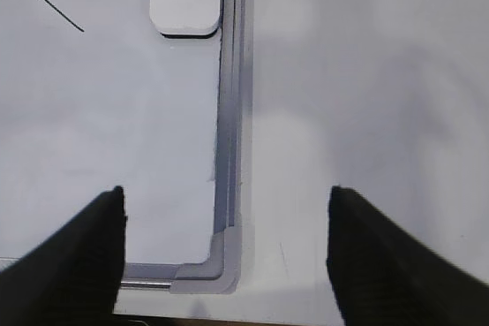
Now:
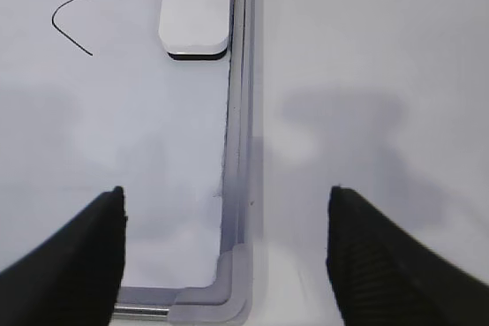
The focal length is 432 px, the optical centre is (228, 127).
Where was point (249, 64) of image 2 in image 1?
[239, 42]
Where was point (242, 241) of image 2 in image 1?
[232, 224]
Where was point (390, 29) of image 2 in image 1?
[379, 3]
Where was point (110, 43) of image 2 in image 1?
[101, 17]
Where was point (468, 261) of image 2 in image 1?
[425, 238]
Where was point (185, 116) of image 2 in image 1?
[179, 100]
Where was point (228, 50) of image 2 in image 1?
[219, 28]
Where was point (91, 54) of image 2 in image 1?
[82, 30]
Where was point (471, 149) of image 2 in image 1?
[441, 134]
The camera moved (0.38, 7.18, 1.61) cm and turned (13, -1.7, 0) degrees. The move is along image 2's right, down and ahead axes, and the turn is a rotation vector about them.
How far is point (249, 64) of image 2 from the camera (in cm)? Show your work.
Match in image 1: (239, 42)
Lens distortion: small
Without the rotation = (239, 42) rotated by (-13, 1.7, 0) degrees = (252, 141)
Shift in y = 141 − 64 = 77 px
Pixels from centre = 141 − 127 = 14 px
Depth = (focal length × move down − pixels from centre × move ahead) ÷ shift = (432 × 7.18 − 14 × 1.61) ÷ 77 = (3101.76 − 22.54) ÷ 77 = 3079.22 ÷ 77 = 40.0 cm
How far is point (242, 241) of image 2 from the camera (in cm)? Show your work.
Match in image 1: (232, 224)
Lens distortion: small
Without the rotation = (232, 224) rotated by (-13, 1.7, 0) degrees = (246, 335)
Shift in y = 335 − 241 = 94 px
Pixels from centre = 335 − 127 = 208 px
Depth = (focal length × move down − pixels from centre × move ahead) ÷ shift = (432 × 7.18 − 208 × 1.61) ÷ 94 = (3101.76 − 334.88) ÷ 94 = 2766.88 ÷ 94 = 29.4 cm
